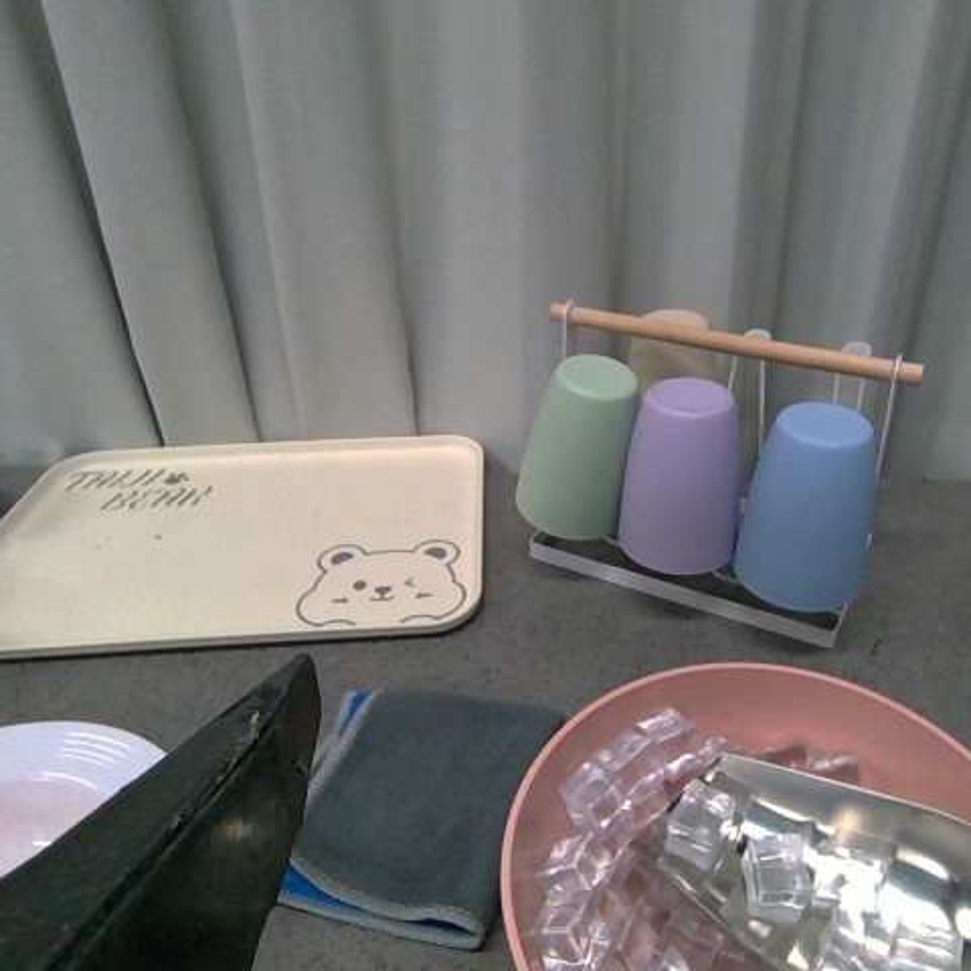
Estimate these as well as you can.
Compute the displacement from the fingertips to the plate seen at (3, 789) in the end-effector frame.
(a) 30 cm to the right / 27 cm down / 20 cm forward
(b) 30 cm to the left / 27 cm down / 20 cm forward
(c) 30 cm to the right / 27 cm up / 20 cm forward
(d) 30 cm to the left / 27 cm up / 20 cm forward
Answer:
b
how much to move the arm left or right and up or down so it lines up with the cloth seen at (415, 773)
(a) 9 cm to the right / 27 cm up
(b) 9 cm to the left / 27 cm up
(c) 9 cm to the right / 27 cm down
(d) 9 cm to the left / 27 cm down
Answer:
d
